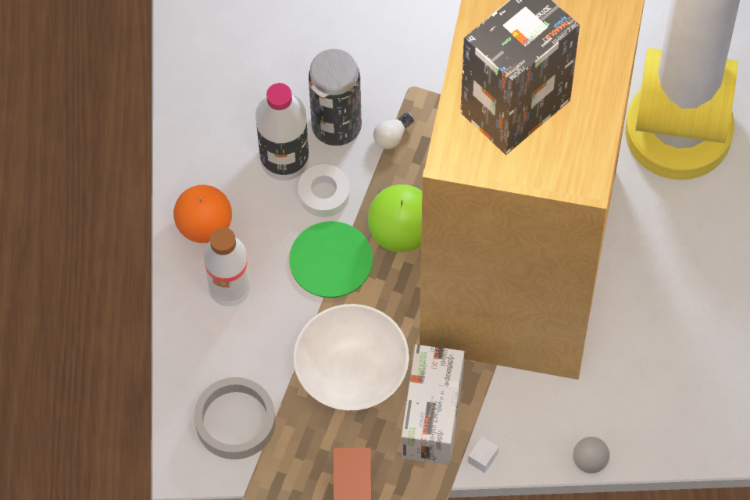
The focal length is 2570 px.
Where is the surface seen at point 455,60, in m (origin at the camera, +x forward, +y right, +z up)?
(2.724, 0.086, 0.201)

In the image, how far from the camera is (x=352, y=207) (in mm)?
3163

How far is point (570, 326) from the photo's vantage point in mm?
2927

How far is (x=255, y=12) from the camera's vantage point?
328.4cm

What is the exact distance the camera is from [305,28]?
327.3 centimetres

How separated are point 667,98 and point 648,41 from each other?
211 millimetres

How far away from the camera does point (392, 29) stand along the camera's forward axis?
10.732 ft

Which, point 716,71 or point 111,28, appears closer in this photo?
point 716,71

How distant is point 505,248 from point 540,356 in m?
0.279

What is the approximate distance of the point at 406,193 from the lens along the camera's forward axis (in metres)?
3.088

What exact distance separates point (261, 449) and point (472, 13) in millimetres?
609

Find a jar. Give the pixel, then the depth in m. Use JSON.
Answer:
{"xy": [335, 97], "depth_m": 3.084}

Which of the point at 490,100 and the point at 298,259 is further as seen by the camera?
the point at 298,259

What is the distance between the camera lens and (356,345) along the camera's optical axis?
307.9 cm

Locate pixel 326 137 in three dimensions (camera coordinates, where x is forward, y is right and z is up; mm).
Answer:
(3177, -60, 139)

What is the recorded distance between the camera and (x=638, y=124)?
10.154ft

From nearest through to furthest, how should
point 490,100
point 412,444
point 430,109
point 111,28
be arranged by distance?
1. point 490,100
2. point 412,444
3. point 430,109
4. point 111,28

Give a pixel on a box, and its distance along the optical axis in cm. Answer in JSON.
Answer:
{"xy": [432, 405], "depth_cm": 297.4}

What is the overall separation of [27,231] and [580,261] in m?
1.497
